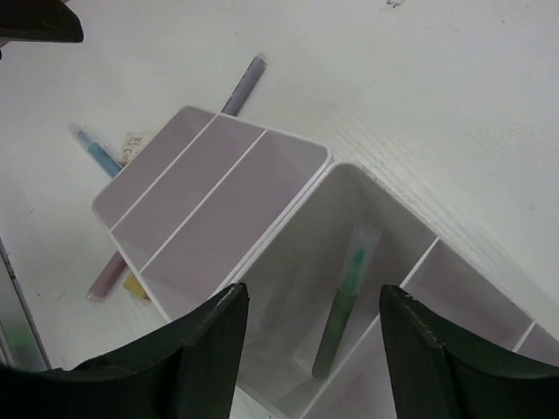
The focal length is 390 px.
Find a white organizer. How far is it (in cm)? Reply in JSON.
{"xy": [227, 200], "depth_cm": 19.3}
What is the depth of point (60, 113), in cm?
38.4
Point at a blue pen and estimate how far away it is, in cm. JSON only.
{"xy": [83, 137], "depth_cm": 36.7}
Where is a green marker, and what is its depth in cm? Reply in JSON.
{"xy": [365, 238], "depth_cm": 18.8}
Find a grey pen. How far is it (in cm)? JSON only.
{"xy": [256, 69], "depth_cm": 35.0}
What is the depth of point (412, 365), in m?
0.100
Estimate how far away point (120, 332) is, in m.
0.294
